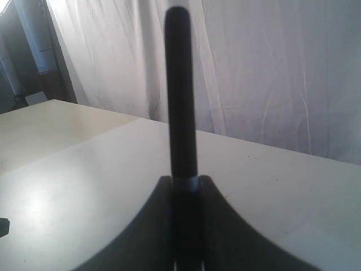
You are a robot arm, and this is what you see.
Tell me how far into the scene the brush handle @ <179, 85> sits, measured from the camera.
(A) 0.5 feet (B) 0.3 feet
(B) 0.3 feet
I'm trying to figure out if the surface at <102, 93> or the surface at <131, 55> is closer to the camera. Which?
(A) the surface at <102, 93> (B) the surface at <131, 55>
(B) the surface at <131, 55>
Which is nearer to the camera, would you say: the surface at <259, 103> or the surface at <85, 93>?
(A) the surface at <85, 93> (B) the surface at <259, 103>
(B) the surface at <259, 103>
Taking the surface at <314, 211> as the reference, how far behind it is the surface at <116, 64> in depth?
(A) 2.4 feet (B) 3.6 feet
(B) 3.6 feet
